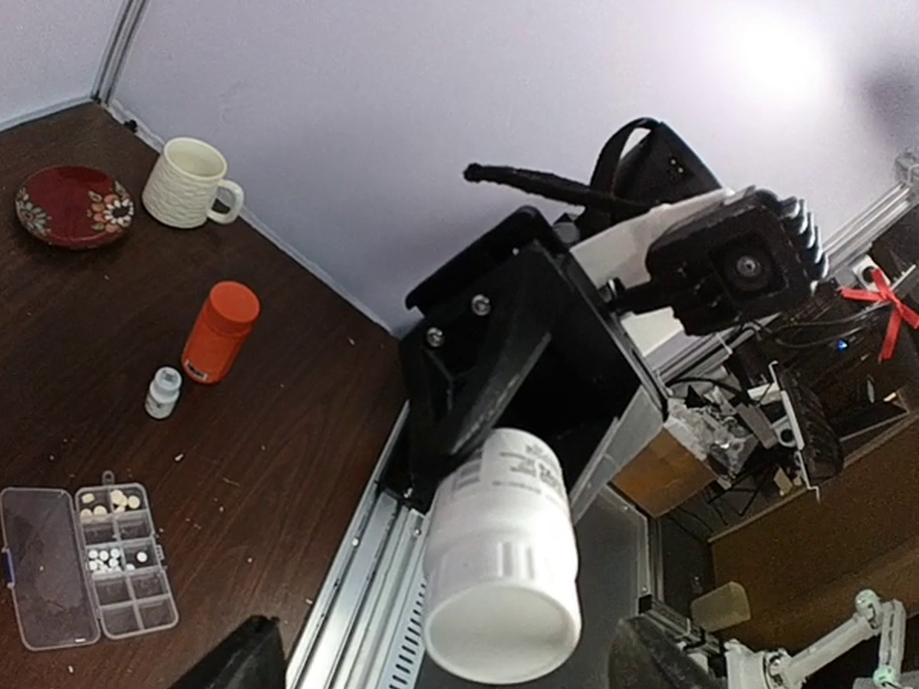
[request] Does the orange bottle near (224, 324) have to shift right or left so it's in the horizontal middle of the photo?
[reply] Right.
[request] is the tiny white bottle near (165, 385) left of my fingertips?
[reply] Yes.
